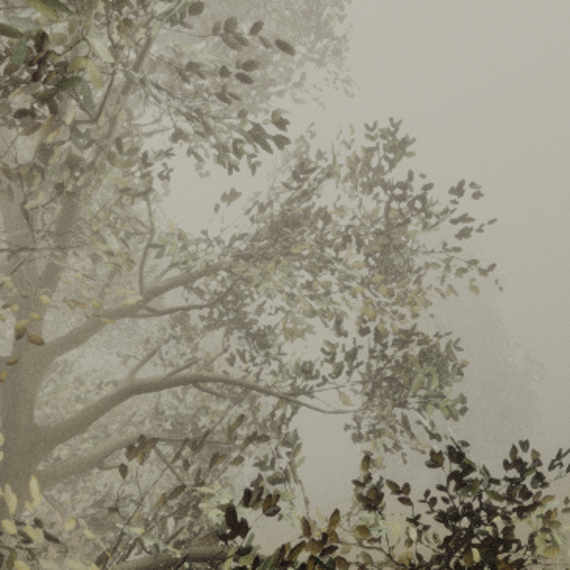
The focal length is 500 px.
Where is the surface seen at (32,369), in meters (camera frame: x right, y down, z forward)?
(-3.11, 0.96, 6.96)

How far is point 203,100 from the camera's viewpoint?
4469mm

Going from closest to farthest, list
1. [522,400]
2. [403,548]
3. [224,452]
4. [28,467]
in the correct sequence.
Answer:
[28,467], [224,452], [403,548], [522,400]

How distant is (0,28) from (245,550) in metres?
3.71

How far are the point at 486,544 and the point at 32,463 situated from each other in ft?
16.9

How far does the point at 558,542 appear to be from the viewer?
17.8ft

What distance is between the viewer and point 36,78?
2333mm

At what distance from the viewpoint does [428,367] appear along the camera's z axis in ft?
23.9

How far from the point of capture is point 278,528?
92.2ft

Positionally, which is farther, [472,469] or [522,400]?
[522,400]

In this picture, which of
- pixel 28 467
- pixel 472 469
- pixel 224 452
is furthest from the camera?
pixel 224 452

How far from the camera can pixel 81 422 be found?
6910 mm

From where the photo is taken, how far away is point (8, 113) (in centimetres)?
429

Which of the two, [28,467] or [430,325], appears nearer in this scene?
[28,467]

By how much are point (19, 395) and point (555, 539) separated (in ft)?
20.8

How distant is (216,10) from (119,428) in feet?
26.6

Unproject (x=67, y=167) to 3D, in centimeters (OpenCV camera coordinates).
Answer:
(-186, -106, 450)

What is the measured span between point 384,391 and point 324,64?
6478mm

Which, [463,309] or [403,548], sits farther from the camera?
[463,309]

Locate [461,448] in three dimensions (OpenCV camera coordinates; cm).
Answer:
(159, 141, 453)

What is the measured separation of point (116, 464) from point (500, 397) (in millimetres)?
32992

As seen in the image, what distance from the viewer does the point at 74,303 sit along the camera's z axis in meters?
4.25
